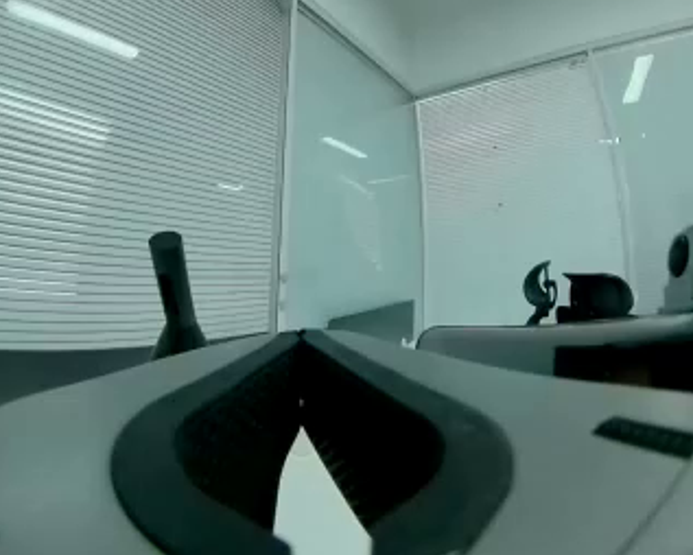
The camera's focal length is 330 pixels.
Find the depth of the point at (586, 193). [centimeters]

About 155.3 cm.

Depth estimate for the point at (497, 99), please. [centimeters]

About 169.4 cm.

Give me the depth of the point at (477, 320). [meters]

About 1.915 m.

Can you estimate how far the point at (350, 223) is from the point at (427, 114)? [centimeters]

About 106.5 cm.

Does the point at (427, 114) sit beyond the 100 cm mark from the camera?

Yes.

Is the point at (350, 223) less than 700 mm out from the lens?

No.

